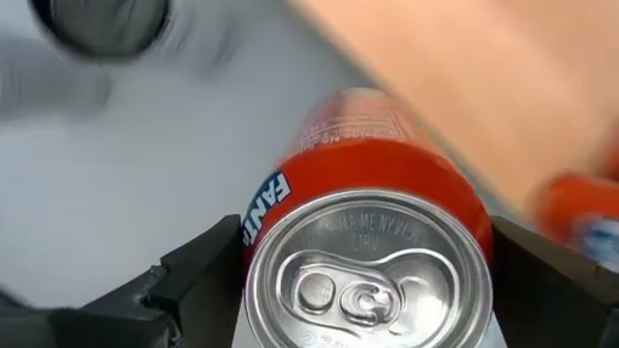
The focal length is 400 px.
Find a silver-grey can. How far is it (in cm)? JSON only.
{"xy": [370, 309], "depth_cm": 8.5}
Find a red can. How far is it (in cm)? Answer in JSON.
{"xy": [361, 147], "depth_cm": 8.8}
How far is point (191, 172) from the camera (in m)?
0.319
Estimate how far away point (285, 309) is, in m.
0.086
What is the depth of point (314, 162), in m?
0.089
